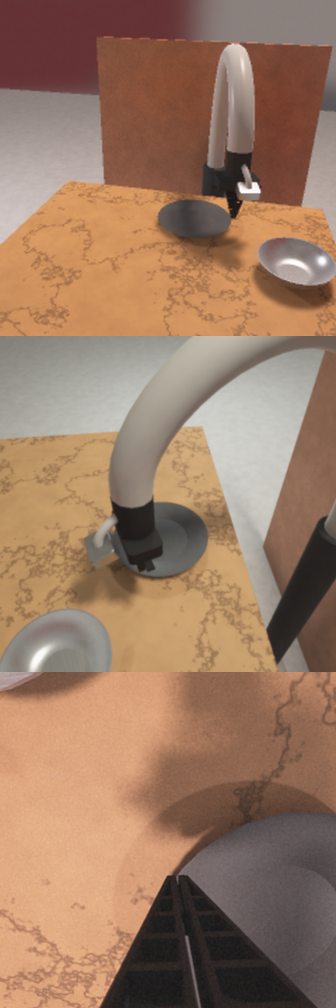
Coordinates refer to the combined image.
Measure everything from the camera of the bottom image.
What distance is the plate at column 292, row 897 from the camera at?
16.9 cm

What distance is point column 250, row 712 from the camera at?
13.1 cm

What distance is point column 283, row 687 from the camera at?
12.8 cm

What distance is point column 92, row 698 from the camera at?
12.3 cm

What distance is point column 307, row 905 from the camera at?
17.2 cm

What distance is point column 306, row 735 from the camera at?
13.7 cm

